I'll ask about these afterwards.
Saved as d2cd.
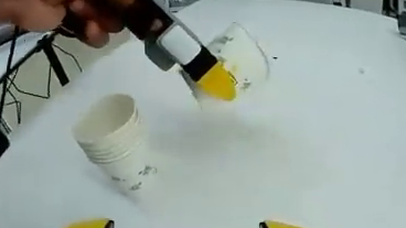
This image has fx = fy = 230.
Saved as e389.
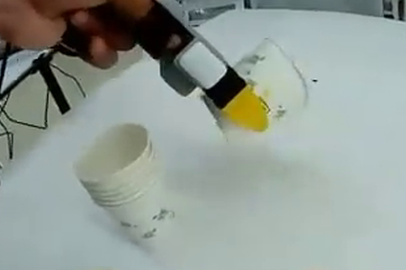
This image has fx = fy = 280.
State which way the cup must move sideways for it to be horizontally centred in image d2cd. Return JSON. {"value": "right"}
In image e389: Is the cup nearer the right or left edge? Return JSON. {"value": "left"}
